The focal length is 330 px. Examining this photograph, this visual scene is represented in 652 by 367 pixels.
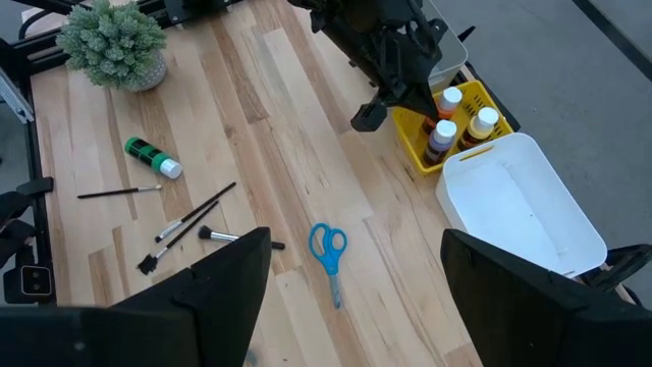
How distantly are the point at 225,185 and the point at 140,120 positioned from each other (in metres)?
0.21

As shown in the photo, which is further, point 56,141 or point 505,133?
point 56,141

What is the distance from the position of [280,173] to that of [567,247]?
0.43 meters

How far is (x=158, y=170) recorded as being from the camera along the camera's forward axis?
0.54 m

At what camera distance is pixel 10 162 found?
59.51 inches

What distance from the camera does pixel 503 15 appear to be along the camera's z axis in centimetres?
173.3

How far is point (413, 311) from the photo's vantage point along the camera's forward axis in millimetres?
463

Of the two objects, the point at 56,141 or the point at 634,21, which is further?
the point at 634,21

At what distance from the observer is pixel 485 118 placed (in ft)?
1.47

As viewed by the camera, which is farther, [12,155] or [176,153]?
[12,155]

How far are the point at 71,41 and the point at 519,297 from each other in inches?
25.78

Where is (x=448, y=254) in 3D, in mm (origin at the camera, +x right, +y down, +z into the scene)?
(38, 21, 101)

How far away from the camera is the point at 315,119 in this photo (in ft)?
1.90

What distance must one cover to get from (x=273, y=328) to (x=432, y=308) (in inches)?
8.89

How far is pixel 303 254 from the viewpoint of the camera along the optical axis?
0.50 m

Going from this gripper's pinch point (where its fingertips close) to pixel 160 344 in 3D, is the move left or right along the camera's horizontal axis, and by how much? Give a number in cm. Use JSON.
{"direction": "left", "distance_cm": 3.5}

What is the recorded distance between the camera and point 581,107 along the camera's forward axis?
1.52 meters

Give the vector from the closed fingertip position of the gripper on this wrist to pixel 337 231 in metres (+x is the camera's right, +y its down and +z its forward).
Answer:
(0.006, 0.054, 0.397)

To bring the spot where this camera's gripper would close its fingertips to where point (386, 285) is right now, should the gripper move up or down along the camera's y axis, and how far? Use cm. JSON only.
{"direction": "down", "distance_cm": 12.8}

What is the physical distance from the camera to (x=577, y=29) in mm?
1679

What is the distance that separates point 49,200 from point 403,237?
587 millimetres

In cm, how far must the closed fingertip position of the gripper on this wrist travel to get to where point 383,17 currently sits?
30.5

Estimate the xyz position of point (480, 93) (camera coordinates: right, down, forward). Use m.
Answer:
(0.244, -0.145, 0.522)

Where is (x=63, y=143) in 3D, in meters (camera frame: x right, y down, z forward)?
(-0.472, -0.074, 0.587)

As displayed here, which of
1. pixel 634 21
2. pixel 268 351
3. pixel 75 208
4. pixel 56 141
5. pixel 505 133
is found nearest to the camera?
pixel 268 351

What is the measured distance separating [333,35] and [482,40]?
5.253 feet

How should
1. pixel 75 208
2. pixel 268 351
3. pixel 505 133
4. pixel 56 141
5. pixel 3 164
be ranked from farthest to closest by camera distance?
pixel 3 164 → pixel 56 141 → pixel 75 208 → pixel 505 133 → pixel 268 351
